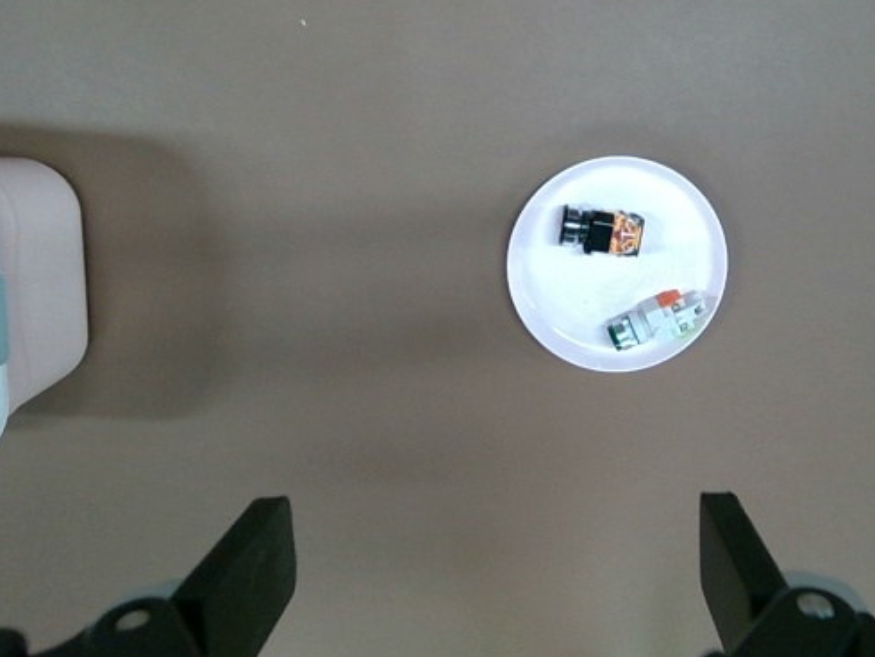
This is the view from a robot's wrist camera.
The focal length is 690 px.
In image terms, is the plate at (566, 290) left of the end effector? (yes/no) no
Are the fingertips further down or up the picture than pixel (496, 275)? down
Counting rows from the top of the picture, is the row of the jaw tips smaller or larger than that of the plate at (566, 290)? larger
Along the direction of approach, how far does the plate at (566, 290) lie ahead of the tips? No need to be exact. ~0.42 meters
